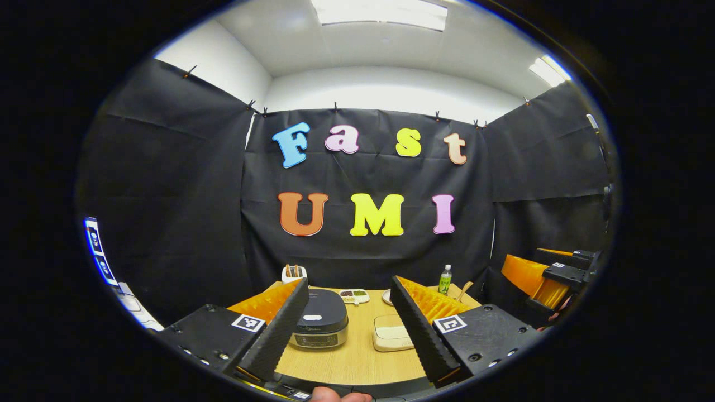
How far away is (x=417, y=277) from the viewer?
3.363 feet

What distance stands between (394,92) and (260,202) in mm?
1702

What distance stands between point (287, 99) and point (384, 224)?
5.529 feet

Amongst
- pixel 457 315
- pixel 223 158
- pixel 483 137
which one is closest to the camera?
pixel 457 315

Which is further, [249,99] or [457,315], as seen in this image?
[249,99]

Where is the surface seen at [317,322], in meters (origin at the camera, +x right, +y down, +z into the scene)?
(-0.097, 0.334, 0.338)

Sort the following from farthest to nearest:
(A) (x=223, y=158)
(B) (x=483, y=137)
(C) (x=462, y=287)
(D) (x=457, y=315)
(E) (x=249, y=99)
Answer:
1. (E) (x=249, y=99)
2. (B) (x=483, y=137)
3. (C) (x=462, y=287)
4. (A) (x=223, y=158)
5. (D) (x=457, y=315)

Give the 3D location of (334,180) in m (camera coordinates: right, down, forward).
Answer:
(-0.139, -0.156, 1.087)

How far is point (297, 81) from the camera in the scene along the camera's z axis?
151.2 cm

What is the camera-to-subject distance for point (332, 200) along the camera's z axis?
1.073 m

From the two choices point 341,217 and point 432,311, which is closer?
point 432,311

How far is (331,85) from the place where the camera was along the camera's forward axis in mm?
1492

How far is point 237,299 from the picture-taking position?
0.781 m

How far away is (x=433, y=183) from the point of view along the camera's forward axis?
1078mm

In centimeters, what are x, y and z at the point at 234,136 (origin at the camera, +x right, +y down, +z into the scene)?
(-78.2, -48.1, 86.6)

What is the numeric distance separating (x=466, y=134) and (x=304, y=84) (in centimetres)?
172.5

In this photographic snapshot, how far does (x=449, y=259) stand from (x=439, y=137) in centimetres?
95.2

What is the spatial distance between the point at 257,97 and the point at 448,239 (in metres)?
2.341

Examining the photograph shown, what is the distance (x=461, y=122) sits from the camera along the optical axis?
1.068 meters

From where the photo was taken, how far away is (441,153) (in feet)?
3.556

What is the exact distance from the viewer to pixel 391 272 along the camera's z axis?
103.1 cm

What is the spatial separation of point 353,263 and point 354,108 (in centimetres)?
118.7

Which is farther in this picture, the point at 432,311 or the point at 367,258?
the point at 367,258
